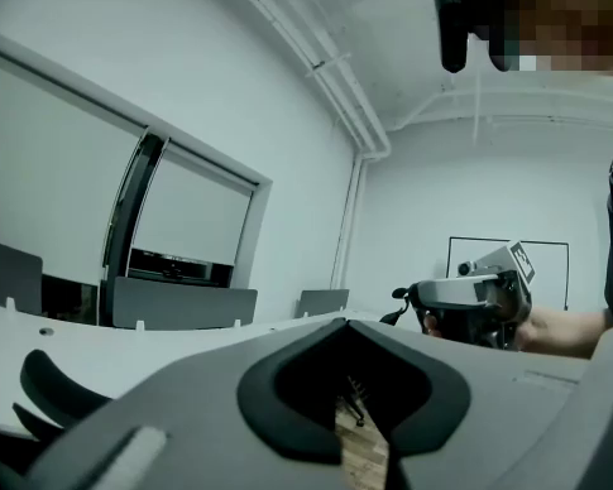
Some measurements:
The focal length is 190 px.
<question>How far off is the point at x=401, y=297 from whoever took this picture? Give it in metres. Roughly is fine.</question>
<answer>1.29 m</answer>
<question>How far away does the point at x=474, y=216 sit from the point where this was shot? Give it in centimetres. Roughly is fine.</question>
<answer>159 cm</answer>
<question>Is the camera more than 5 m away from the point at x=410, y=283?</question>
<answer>No</answer>
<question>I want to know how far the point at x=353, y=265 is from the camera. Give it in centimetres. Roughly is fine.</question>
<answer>234 cm</answer>
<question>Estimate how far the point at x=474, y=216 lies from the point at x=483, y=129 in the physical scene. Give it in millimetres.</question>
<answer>1311 mm</answer>
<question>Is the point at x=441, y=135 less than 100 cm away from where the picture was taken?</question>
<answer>No</answer>
